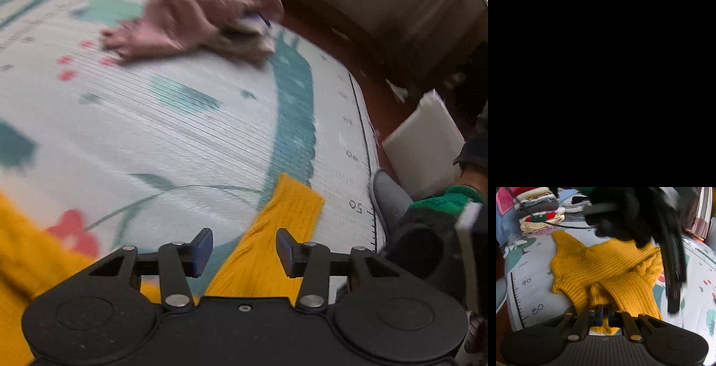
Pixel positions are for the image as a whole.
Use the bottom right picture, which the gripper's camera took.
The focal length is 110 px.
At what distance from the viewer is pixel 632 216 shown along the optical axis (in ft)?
0.37

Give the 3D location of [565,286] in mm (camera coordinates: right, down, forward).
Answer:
(-77, 19, 191)

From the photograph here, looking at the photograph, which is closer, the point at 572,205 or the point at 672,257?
the point at 672,257

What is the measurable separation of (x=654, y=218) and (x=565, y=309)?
0.20m

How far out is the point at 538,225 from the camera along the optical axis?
454 mm

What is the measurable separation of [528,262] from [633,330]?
353mm

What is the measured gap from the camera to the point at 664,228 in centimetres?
8.5

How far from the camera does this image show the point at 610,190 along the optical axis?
114 millimetres

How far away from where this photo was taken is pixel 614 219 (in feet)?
0.43

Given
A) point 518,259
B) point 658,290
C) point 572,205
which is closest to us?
point 658,290

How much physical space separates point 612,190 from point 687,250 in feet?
1.82

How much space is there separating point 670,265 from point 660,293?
16.0 centimetres

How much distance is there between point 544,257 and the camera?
0.30m

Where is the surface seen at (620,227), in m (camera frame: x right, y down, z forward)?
(0.019, -0.067, 0.134)

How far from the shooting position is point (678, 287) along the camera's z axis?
3.89 inches

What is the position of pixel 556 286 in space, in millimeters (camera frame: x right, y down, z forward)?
(-97, 19, 192)

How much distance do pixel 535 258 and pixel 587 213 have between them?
255mm

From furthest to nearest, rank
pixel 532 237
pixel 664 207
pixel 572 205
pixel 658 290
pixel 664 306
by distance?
pixel 572 205, pixel 532 237, pixel 658 290, pixel 664 306, pixel 664 207

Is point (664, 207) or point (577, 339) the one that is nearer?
point (577, 339)

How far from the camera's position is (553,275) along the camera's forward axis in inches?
9.57

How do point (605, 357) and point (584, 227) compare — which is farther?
point (584, 227)

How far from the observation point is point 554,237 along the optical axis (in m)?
0.39

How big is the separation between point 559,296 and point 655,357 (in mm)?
203
